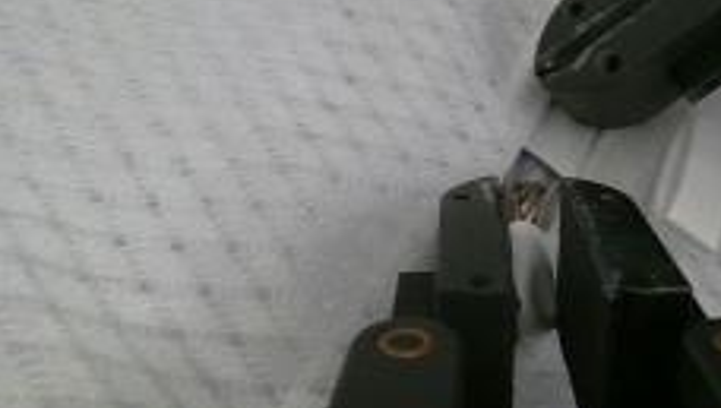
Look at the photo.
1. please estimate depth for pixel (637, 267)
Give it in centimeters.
I'd say 7.2 centimeters.
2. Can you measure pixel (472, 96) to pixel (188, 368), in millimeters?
Somewhere around 66 millimeters.
